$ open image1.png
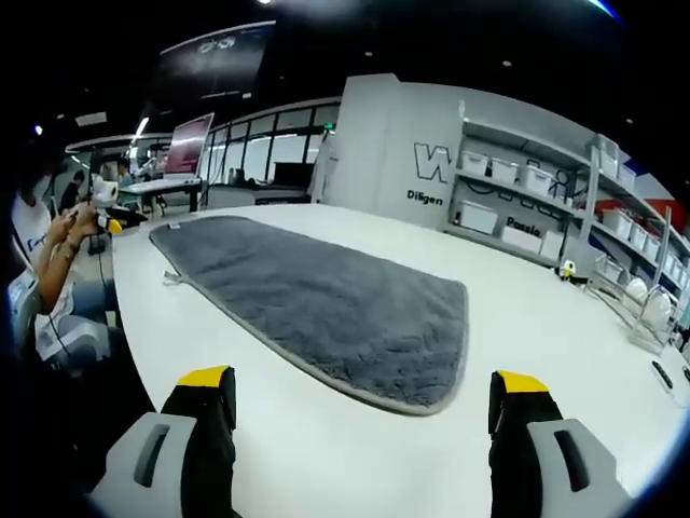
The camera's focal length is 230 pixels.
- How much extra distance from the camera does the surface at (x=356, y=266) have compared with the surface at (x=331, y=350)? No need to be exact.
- 215 mm
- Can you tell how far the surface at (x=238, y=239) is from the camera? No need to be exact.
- 455 mm
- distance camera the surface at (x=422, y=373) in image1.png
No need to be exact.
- 181 mm
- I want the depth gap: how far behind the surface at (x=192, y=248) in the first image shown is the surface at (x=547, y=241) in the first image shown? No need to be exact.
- 1379 mm
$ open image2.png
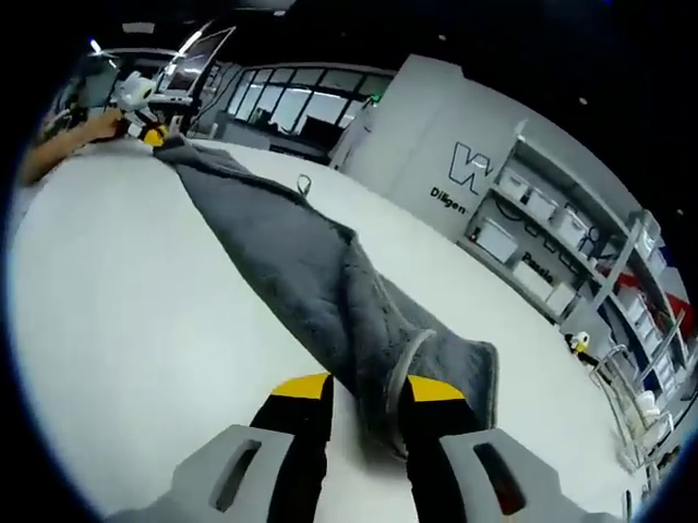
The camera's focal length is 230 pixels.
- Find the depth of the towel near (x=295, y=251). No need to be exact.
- 233 mm
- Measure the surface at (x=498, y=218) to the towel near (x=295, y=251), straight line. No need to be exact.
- 2544 mm
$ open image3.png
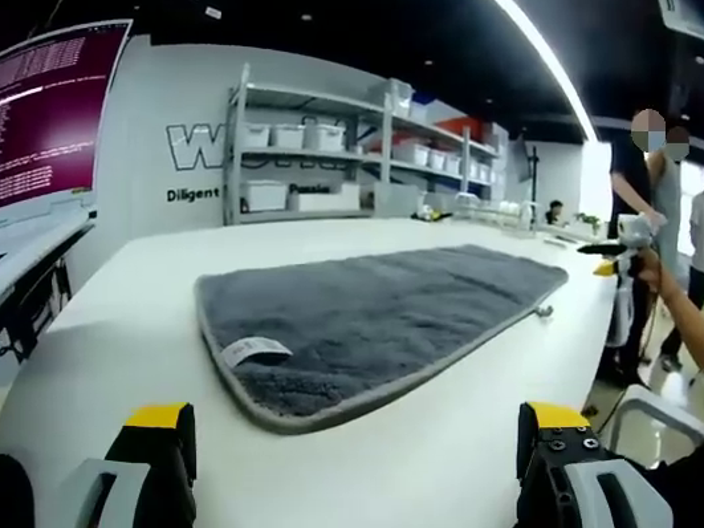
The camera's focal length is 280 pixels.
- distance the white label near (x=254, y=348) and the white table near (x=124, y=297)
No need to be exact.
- 286 mm
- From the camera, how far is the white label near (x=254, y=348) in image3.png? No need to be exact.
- 197 mm
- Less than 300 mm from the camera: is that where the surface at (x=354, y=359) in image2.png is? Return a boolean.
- True
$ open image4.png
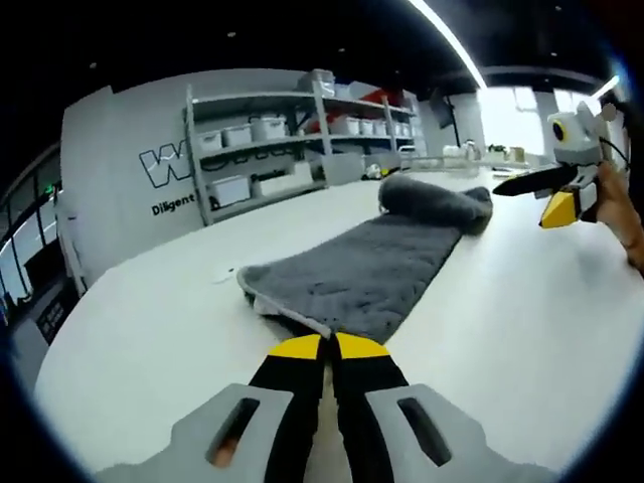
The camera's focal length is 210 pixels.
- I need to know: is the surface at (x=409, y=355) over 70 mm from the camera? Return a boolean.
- True
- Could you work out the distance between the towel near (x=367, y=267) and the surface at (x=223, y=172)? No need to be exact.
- 2533 mm
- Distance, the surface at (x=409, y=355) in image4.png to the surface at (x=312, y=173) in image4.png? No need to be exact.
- 2758 mm
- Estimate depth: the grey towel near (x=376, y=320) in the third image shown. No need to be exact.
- 281 mm
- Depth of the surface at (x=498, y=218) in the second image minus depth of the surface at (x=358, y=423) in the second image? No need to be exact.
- 2050 mm
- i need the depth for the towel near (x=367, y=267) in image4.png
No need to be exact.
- 220 mm
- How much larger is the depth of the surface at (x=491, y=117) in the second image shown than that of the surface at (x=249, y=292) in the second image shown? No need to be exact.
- 1756 mm
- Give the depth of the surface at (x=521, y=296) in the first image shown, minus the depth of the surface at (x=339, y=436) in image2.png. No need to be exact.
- 325 mm
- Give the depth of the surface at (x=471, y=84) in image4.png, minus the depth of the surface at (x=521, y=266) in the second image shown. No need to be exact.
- 1616 mm
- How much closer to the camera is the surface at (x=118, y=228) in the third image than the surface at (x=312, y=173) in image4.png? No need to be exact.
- 819 mm
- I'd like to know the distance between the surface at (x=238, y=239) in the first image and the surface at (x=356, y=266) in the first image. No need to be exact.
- 272 mm
